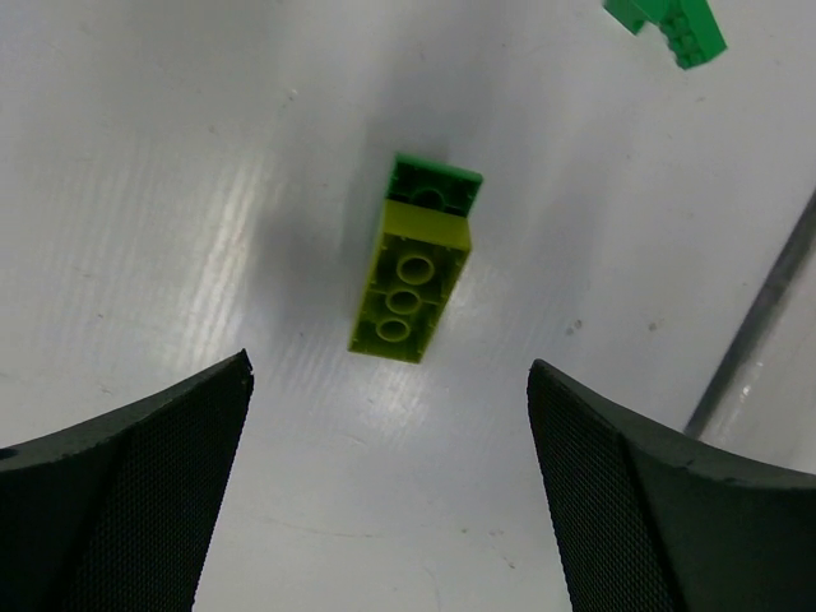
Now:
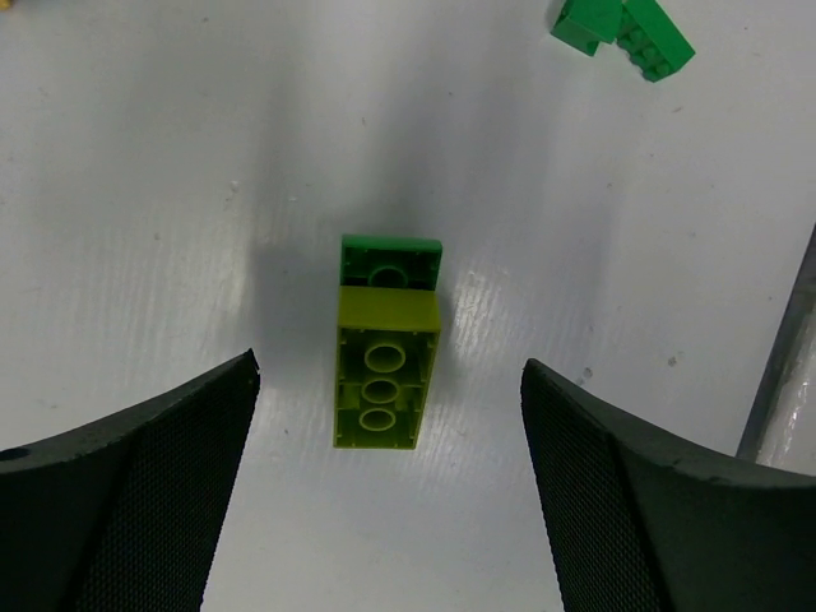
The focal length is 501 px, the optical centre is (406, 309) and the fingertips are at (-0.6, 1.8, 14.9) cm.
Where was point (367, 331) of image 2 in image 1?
[407, 241]
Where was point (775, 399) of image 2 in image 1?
[733, 375]
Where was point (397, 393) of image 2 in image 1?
[417, 306]
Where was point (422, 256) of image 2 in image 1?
[462, 184]
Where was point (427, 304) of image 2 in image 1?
[462, 226]
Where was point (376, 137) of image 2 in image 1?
[430, 72]
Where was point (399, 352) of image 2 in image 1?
[429, 266]
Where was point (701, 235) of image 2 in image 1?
[698, 217]
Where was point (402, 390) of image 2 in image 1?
[421, 304]
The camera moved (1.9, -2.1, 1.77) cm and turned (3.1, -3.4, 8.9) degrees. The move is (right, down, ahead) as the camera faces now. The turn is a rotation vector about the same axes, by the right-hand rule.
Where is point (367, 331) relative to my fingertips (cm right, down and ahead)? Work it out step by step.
Match in image 1: (407, 241)
Lens distortion: small
With the camera's turn undone = (407, 241) rotated by (-3.1, 3.4, -8.9) degrees = (428, 267)
Shift in y = 267 − 331 = -64 px
Pixels from centre = 267 − 309 = -42 px
Depth = (focal length × move down − pixels from centre × move ahead) ÷ shift = (501 × (-2.1) − (-42) × 1.77) ÷ (-64) = (-1052.1 − (-74.34)) ÷ (-64) = -977.76 ÷ (-64) = 15.3 cm
Right of the camera = (x − centre x) × depth ÷ focal length = (367 − 406) × 15.3 ÷ 501 = -1.2 cm
Down from the camera = (y − centre y) × depth ÷ focal length = (331 − 309) × 15.3 ÷ 501 = 0.7 cm
Offset = (right, down, depth) − fingertips = (-1.2, 0.7, 15.3) − (-0.6, 1.8, 14.9) = (-0.6, -1.1, 0.4) cm
Between the fingers? maybe
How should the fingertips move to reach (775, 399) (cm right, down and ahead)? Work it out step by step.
Match in image 1: (733, 375)
Lens distortion: small
With the camera's turn undone = (733, 375) rotated by (-3.1, 3.4, -8.9) degrees = (788, 350)
Shift in y = 350 − 399 = -49 px
Pixels from centre = 350 − 309 = 41 px
Depth = (focal length × move down − pixels from centre × move ahead) ÷ shift = (501 × (-2.1) − 41 × 1.77) ÷ (-49) = (-1052.1 − 72.57) ÷ (-49) = -1124.67 ÷ (-49) = 23.0 cm
Right of the camera ≈ 17.3 cm
Down from the camera ≈ 4.2 cm
Offset = (right, down, depth) − fingertips = (17.3, 4.2, 23.0) − (-0.6, 1.8, 14.9) = (17.9, 2.4, 8.1) cm
Between the fingers? no
